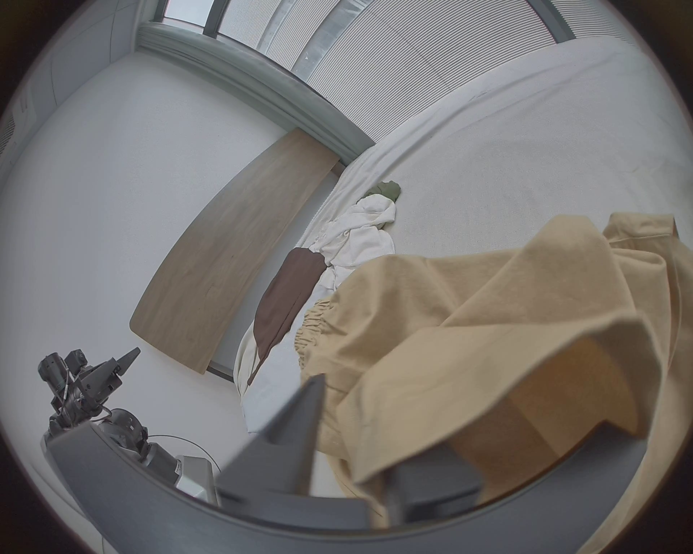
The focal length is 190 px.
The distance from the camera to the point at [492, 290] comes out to ten centimetres.
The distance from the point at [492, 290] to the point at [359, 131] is one hundred twenty-nine centimetres.
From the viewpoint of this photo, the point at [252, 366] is fifty centimetres away.
